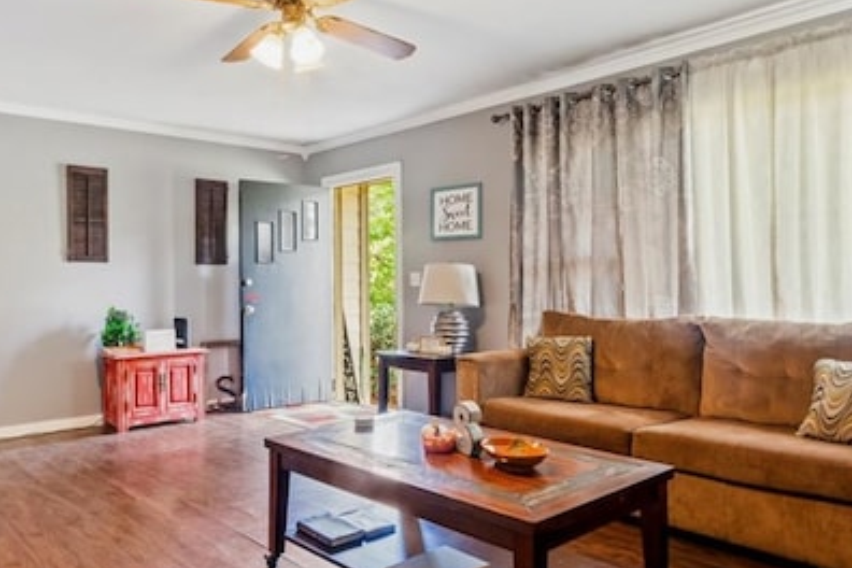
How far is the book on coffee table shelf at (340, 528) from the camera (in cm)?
257.6
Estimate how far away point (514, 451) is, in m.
2.221
